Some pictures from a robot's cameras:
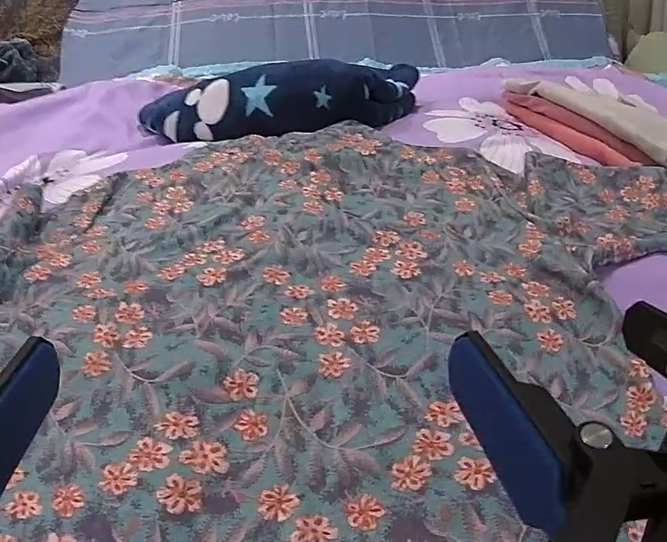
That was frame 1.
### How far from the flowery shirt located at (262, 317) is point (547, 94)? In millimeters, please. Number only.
479

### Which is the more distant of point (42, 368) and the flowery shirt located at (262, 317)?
flowery shirt located at (262, 317)

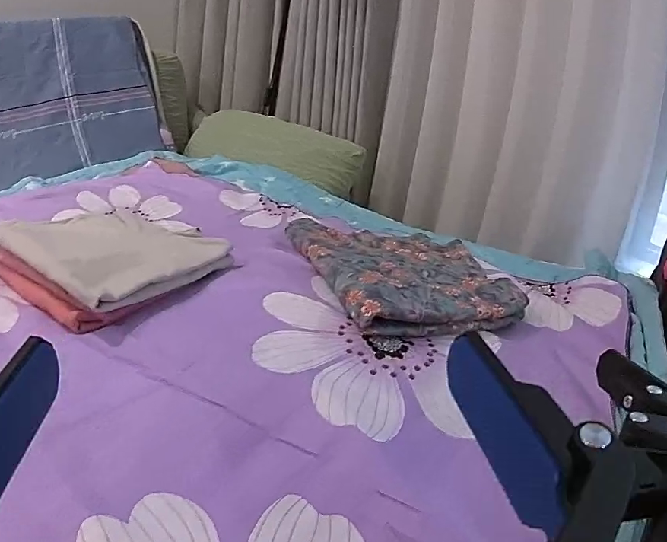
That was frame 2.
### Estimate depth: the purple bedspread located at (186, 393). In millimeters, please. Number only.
355

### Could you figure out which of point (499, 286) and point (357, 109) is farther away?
point (357, 109)

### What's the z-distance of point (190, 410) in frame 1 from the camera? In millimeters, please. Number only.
228

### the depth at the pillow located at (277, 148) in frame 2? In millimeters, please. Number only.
1116

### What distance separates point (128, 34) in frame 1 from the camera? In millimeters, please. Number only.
877

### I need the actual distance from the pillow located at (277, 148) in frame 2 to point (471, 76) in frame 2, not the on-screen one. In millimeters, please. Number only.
504

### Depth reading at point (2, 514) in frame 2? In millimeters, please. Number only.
213

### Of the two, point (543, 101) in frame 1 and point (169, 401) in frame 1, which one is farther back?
point (543, 101) in frame 1

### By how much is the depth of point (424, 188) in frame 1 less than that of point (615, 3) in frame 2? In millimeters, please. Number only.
331

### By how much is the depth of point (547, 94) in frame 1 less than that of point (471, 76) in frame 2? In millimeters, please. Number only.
475

